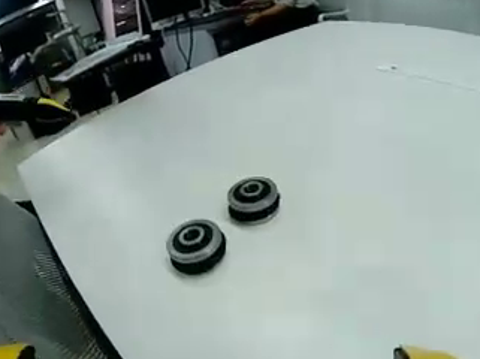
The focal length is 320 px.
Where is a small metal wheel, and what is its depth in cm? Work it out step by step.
Position in the image: (198, 243)
Edge pixels: (170, 259), (222, 233)
Span in the image = √((222 − 170)² + (259 − 233)²) = 58 px
Real span ≈ 4.2 cm
Depth = focal length × real span / span in the image = 320 × 4.2 / 58 = 23.2 cm
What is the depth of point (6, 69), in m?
3.360
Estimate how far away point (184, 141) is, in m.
0.420
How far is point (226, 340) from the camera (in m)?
0.180
